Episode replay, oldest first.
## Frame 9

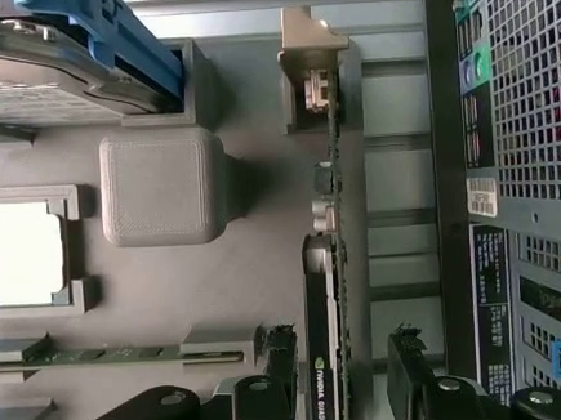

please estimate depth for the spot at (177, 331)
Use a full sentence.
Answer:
In this image, the depth of the spot at (177, 331) is roughly 270 millimetres.
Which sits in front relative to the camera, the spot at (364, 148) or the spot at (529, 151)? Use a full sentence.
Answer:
From the camera's viewpoint, the closer of the spot at (364, 148) and the spot at (529, 151) is the spot at (529, 151).
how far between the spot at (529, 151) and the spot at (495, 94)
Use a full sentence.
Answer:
In the real scene, the spot at (529, 151) and the spot at (495, 94) are separated by 39 millimetres, point to point.
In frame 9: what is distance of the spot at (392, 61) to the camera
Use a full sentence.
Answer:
Relative to the camera, the spot at (392, 61) sits at a depth of 263 millimetres.
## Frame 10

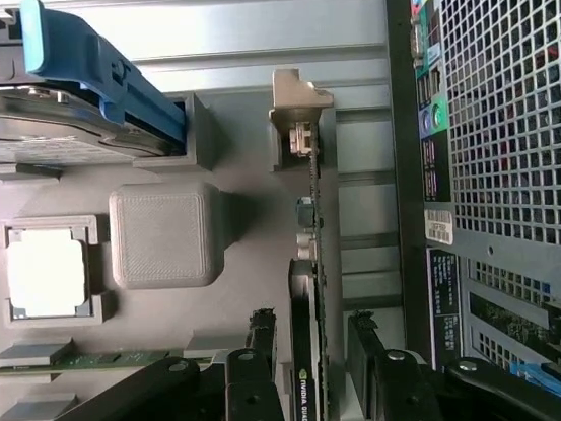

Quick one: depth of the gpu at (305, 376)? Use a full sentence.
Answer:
From the viewpoint of this photo, the gpu at (305, 376) is 176 millimetres away.
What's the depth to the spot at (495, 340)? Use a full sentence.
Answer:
From the look of it, the spot at (495, 340) is 200 millimetres from the camera.
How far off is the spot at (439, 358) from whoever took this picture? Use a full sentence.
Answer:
The camera depth at the spot at (439, 358) is 239 millimetres.
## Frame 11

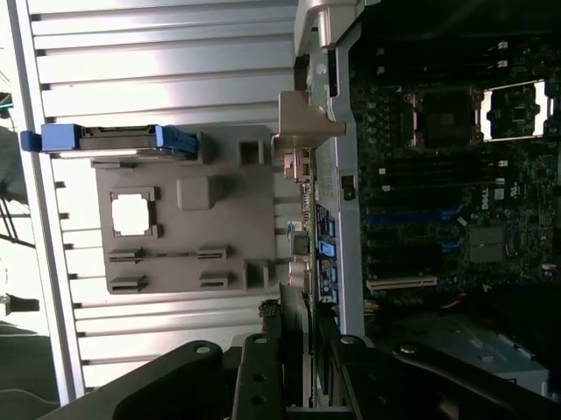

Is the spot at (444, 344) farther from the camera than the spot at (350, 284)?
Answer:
yes
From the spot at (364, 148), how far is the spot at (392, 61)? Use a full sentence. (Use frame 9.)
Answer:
The actual distance between the spot at (364, 148) and the spot at (392, 61) is close to 49 millimetres.
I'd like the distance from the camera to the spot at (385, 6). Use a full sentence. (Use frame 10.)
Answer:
The distance between the camera and the spot at (385, 6) comes out to 234 millimetres.
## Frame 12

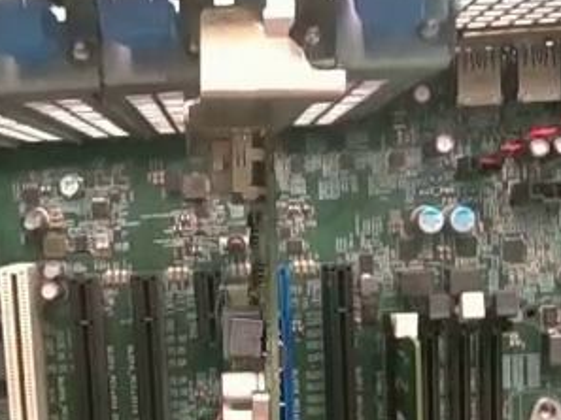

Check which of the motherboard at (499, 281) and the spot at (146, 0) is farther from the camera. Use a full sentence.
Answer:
Comparing the motherboard at (499, 281) with the spot at (146, 0), the object at greater depth is the motherboard at (499, 281).
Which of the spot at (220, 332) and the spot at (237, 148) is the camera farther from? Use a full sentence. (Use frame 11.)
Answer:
Of the two, the spot at (220, 332) and the spot at (237, 148), the farther is the spot at (220, 332).
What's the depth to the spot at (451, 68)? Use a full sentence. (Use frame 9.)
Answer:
The camera depth at the spot at (451, 68) is 245 millimetres.
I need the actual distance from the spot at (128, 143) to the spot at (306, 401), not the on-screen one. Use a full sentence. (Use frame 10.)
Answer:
The straight-line distance between the spot at (128, 143) and the spot at (306, 401) is 137 millimetres.
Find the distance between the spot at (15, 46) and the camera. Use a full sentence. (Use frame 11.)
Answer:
The spot at (15, 46) appears at a camera distance of 408 millimetres.
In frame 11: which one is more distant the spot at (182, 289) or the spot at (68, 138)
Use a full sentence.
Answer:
Of the spot at (182, 289) and the spot at (68, 138), the camera is farther from the spot at (182, 289).
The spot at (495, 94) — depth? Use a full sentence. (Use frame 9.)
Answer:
The z-distance from the camera to the spot at (495, 94) is 205 millimetres.
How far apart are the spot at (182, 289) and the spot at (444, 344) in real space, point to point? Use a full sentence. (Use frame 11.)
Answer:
The real-world distance between the spot at (182, 289) and the spot at (444, 344) is approximately 310 millimetres.
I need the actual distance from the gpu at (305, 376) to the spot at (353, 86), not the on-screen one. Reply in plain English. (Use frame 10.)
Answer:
Straight-line distance, the gpu at (305, 376) to the spot at (353, 86): 172 millimetres.
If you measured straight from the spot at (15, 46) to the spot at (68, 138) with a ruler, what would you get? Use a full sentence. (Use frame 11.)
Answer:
The spot at (15, 46) and the spot at (68, 138) sit about 245 millimetres from each other.
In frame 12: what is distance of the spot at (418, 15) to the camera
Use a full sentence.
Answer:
The spot at (418, 15) sits 128 millimetres from the camera.
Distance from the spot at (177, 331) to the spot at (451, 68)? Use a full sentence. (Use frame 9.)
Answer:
The distance separating the spot at (451, 68) and the spot at (177, 331) is roughly 195 millimetres.
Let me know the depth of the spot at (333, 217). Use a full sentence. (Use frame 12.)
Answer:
Along the camera's viewing axis, the spot at (333, 217) is 244 millimetres out.
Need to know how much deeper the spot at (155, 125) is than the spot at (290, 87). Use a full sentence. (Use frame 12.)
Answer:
Along the optical axis, the spot at (155, 125) is offset behind the spot at (290, 87) by 76 millimetres.
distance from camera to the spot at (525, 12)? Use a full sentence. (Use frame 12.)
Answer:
The distance between the lens and the spot at (525, 12) is 197 millimetres.
